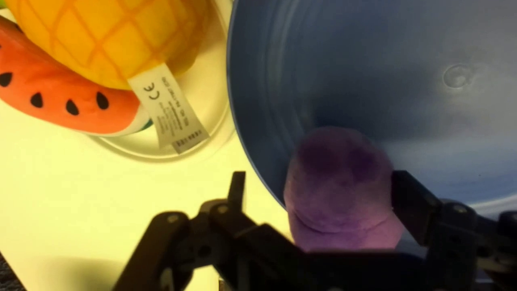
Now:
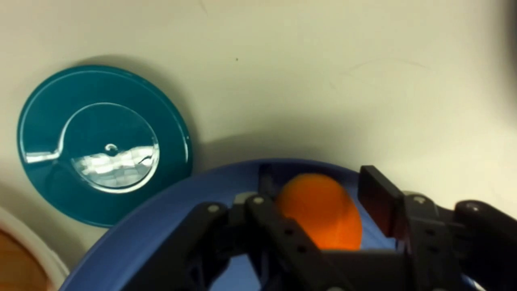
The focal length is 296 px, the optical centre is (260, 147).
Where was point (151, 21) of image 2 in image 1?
out of view
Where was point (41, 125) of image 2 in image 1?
out of view
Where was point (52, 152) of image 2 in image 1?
out of view
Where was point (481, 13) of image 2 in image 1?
out of view
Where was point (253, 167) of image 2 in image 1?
moved
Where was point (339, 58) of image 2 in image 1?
out of view
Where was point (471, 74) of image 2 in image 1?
out of view
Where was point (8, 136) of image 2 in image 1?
out of view
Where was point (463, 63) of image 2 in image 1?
out of view
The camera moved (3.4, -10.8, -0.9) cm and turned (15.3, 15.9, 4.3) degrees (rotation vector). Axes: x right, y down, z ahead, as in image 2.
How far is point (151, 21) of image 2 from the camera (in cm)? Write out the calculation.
Match in image 1: out of view, so can't triangulate
Estimated depth ≈ 17.3 cm
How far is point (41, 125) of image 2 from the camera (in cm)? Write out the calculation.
Match in image 1: out of view, so can't triangulate
Estimated depth ≈ 17.5 cm
